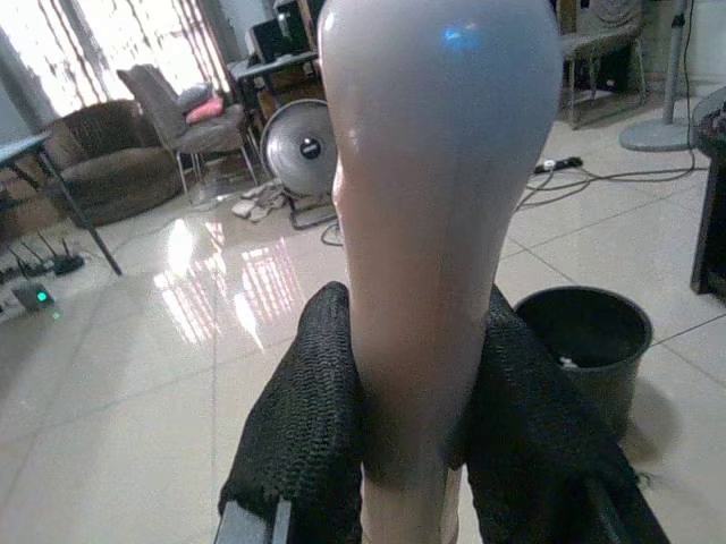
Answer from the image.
Camera distance of the surface at <466, 423>?
=> 0.073 meters
Does the surface at <414, 477> or the surface at <535, 300> sit farther from the camera?
=> the surface at <535, 300>
Distance of the surface at <601, 303> from the lens?
=> 0.855 meters
What's the distance from my viewpoint to the surface at <404, 506>?
=> 0.082 meters
What is the range offset of the surface at <664, 474> behind the surface at <368, 388>?
=> 0.740 meters
